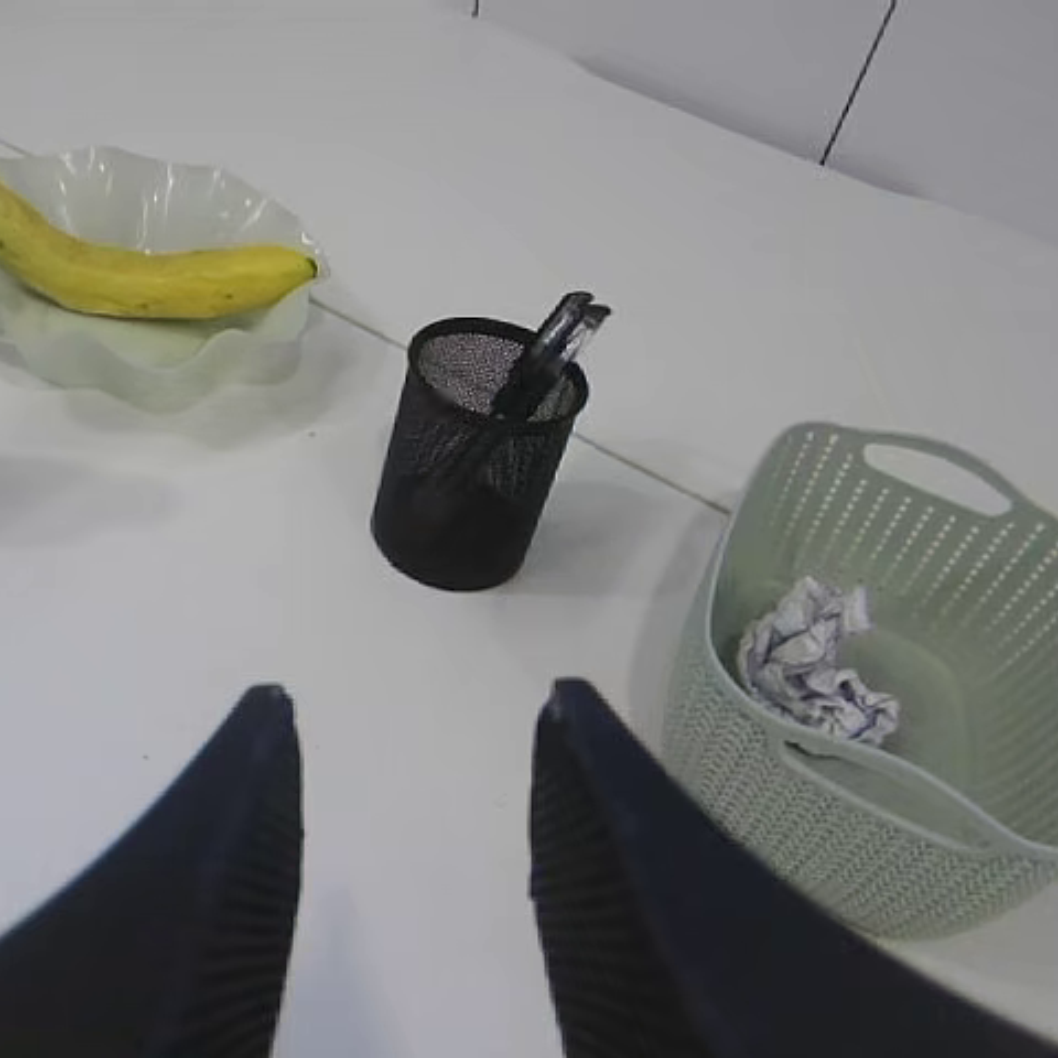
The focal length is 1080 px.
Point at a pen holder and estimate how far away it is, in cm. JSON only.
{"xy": [470, 474], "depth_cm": 46.8}
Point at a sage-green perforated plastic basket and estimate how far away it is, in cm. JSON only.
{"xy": [920, 836], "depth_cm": 35.9}
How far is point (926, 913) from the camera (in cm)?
38.7
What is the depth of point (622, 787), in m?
0.092
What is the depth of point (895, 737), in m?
0.492
